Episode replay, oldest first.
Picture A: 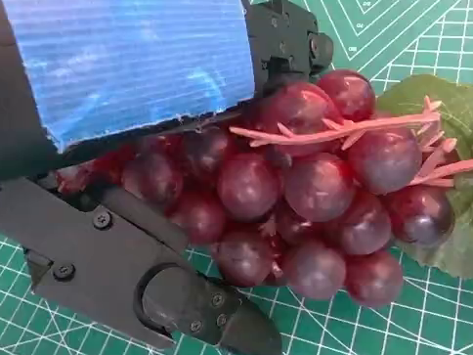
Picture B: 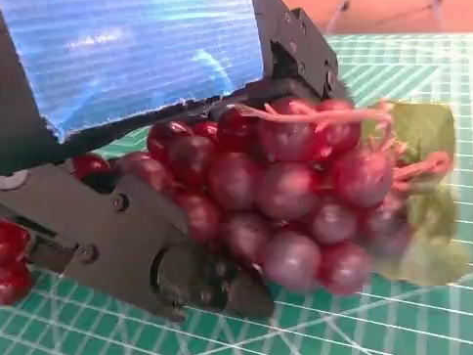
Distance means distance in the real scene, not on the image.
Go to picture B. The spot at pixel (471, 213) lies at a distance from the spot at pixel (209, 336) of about 106 mm.
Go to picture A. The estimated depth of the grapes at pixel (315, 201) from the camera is 94 mm.
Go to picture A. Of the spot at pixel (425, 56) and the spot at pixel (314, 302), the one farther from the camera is the spot at pixel (425, 56).
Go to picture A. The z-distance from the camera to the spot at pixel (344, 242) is 101 mm.
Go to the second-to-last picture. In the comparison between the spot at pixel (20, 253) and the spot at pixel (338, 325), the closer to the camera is the spot at pixel (338, 325).
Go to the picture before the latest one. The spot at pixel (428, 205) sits 98 mm from the camera.
